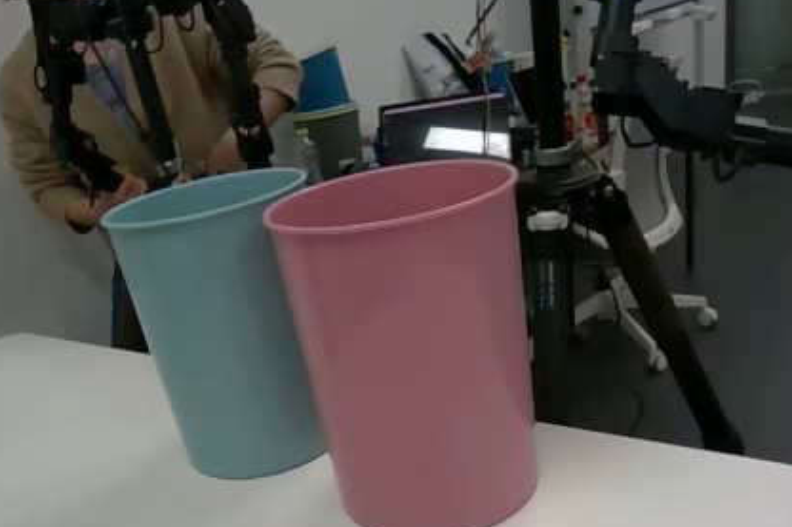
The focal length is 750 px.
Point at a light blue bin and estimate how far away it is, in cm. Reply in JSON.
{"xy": [204, 282], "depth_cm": 53.5}
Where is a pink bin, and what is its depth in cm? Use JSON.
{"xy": [412, 324], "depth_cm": 43.1}
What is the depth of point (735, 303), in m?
2.52
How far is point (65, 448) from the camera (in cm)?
71.0
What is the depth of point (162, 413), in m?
0.75
